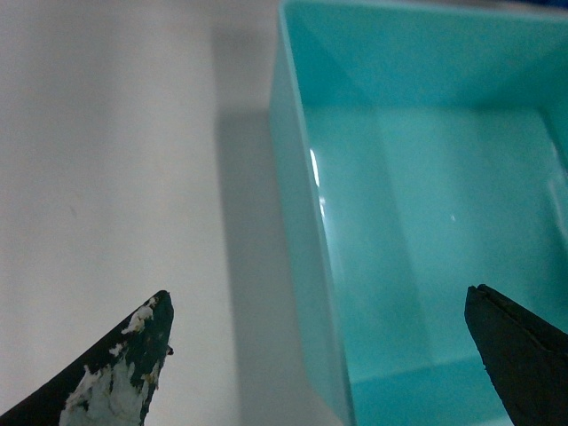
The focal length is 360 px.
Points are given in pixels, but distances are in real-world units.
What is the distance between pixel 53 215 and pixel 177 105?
0.399 ft

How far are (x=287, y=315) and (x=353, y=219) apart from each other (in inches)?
3.60

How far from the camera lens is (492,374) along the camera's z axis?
3.66 inches

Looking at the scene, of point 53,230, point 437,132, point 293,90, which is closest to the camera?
point 293,90

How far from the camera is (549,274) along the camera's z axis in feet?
1.032

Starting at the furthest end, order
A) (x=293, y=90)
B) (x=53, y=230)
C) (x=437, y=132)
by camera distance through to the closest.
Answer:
(x=437, y=132) > (x=53, y=230) > (x=293, y=90)

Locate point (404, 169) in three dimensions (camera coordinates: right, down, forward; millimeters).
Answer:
(98, -43, 310)

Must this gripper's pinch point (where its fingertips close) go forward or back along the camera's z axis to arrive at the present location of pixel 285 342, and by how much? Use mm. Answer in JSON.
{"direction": "forward", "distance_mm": 148}

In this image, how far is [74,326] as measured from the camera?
22.2 cm

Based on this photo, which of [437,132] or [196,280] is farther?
[437,132]

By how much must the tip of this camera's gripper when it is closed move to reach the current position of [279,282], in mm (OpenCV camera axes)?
(-17, 22, 159)

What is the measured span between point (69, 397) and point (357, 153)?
27.4 centimetres

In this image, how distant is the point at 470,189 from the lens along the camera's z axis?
0.320 meters

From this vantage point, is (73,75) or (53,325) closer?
(53,325)

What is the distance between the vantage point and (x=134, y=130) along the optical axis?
0.273 meters

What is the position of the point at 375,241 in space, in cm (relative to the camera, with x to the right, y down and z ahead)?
(6.7, 1.7, 28.4)

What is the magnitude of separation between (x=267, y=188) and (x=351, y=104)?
0.108 m

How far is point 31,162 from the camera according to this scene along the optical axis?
0.249m

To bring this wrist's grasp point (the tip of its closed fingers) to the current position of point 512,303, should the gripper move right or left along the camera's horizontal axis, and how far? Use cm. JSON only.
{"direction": "right", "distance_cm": 4.6}

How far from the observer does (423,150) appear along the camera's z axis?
321mm

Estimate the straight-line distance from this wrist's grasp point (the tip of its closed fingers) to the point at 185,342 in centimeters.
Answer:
16.5

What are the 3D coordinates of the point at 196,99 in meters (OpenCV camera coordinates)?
(-0.077, -0.098, 0.293)

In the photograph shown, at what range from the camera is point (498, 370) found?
9.1 centimetres

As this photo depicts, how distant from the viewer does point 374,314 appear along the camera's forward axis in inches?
10.50

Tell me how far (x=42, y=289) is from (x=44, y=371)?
0.160 feet

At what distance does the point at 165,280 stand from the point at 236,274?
0.048 meters
